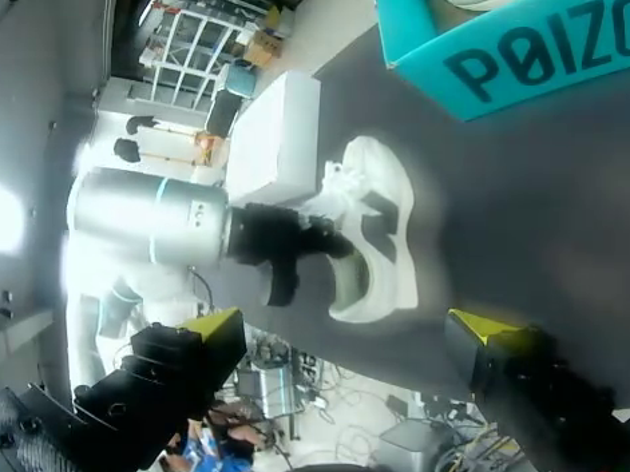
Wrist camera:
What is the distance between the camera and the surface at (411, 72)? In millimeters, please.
About 243 mm.
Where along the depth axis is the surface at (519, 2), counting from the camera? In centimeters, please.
Around 11.8 cm.
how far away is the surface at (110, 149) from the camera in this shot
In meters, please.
Somewhere near 3.632 m.
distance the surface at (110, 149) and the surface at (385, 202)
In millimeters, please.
About 4981 mm apart.
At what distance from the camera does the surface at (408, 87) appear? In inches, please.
It's about 16.1 in away.
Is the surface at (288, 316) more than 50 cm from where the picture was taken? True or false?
true
